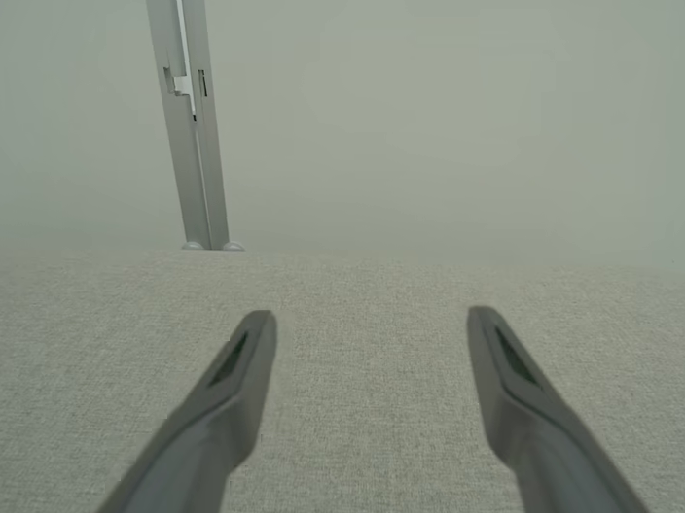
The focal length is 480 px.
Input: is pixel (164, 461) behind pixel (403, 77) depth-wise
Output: No
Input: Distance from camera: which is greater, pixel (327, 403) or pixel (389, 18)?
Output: Pixel (389, 18)
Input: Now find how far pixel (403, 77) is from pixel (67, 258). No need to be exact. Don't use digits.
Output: Forty-eight centimetres
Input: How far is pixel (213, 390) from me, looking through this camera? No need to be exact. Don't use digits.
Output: Eight centimetres
